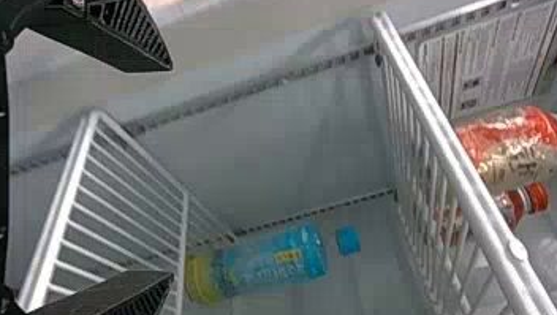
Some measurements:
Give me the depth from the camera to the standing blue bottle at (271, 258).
37.4 cm

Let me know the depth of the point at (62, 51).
33.2 cm

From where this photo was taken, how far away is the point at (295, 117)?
39.8 cm

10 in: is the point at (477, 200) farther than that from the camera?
No

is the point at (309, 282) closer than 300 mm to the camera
No

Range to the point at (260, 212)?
54.6 cm

